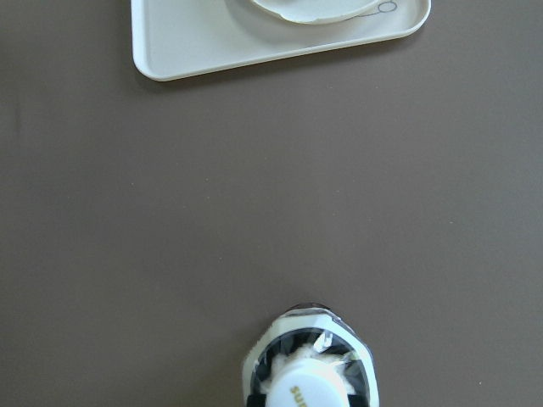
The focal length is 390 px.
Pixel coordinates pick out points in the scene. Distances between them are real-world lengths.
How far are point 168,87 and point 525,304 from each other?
1.285ft

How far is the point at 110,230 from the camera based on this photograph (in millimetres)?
389

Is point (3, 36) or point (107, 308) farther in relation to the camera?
point (3, 36)

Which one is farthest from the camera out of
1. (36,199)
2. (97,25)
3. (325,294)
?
(97,25)

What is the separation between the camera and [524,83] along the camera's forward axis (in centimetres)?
36.5

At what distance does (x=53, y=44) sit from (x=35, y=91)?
0.06m

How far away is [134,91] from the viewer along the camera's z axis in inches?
16.52

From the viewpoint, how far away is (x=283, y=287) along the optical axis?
354mm

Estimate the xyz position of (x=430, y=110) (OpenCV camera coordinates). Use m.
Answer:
(0.150, -0.087, 0.372)

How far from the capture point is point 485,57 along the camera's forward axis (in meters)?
0.38

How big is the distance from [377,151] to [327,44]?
120 mm

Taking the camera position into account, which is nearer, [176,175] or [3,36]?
[176,175]

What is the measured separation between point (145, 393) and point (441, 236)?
298 mm

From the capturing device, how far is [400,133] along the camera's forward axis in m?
0.37

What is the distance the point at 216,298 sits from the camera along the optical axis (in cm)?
36.0

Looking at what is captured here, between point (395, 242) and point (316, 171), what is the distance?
9.8 cm

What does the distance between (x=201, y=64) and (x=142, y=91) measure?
0.07 meters

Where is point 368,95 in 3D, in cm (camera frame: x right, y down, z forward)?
(9.4, -10.4, 38.3)

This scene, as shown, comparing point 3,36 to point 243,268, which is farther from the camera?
point 3,36

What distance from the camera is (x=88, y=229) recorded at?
0.39 metres

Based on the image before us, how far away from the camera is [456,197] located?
35.1cm

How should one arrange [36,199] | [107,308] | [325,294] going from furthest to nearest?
[36,199] → [107,308] → [325,294]

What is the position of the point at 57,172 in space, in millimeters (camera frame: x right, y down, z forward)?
(-226, -31, 411)
